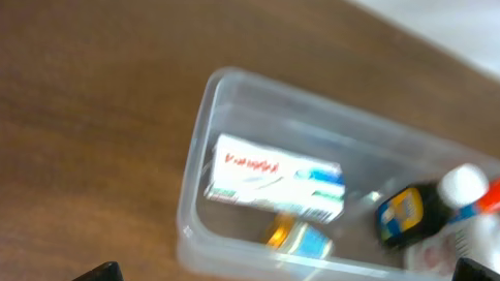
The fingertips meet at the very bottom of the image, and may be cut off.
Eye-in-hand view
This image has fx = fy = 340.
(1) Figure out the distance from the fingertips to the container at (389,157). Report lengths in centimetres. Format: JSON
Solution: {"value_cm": 25}
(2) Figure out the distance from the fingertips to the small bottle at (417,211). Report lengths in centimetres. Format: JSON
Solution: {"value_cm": 24}
